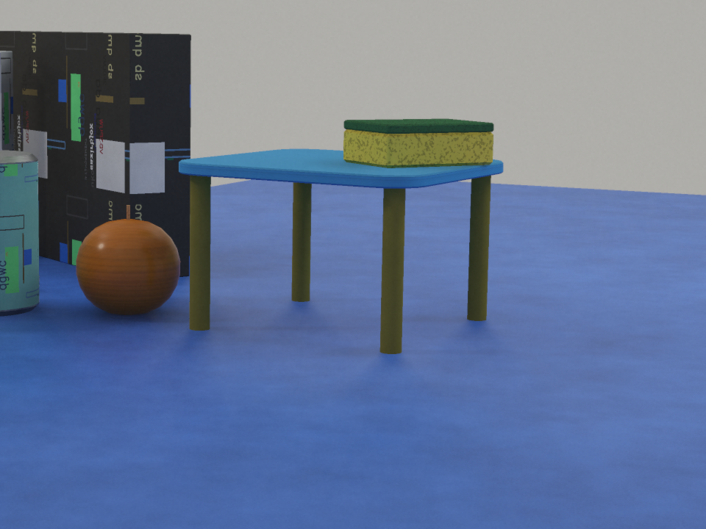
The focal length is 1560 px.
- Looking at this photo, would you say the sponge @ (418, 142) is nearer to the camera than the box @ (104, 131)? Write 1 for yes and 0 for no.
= 1
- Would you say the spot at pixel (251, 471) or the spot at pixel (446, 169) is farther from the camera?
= spot at pixel (446, 169)
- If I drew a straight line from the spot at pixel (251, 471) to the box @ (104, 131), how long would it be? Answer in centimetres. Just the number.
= 60.4
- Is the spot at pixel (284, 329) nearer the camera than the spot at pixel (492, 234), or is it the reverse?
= spot at pixel (284, 329)
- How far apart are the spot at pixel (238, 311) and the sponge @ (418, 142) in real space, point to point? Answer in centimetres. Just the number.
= 19.7
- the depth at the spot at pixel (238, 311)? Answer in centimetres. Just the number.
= 110.9
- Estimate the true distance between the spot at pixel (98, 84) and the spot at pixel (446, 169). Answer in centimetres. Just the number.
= 37.7
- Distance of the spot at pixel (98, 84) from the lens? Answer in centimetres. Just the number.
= 125.2
